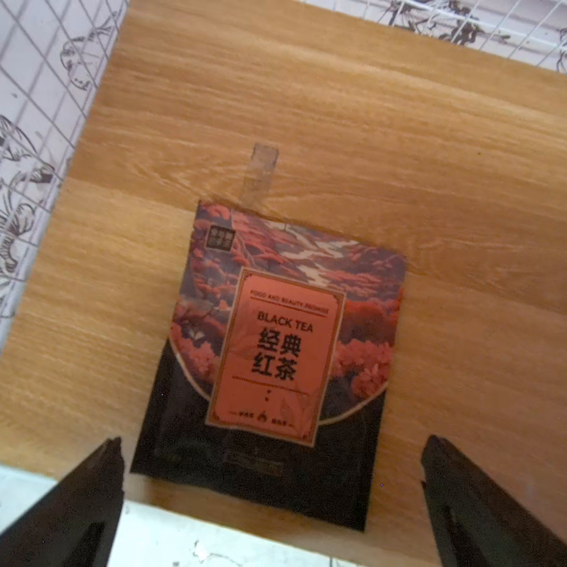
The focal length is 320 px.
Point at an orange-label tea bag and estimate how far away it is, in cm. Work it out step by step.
Location: (287, 315)
Opposite edges: (224, 345), (330, 369)
Span in pixels = √((330 − 224)² + (369 − 345)²) = 109 px
True span ≈ 3.7 cm
Distance = focal length × true span ÷ span in pixels = 320 × 3.7 ÷ 109 = 10.9 cm
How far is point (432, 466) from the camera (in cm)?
9.6
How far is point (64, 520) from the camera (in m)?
0.070
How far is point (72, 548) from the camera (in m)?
0.077
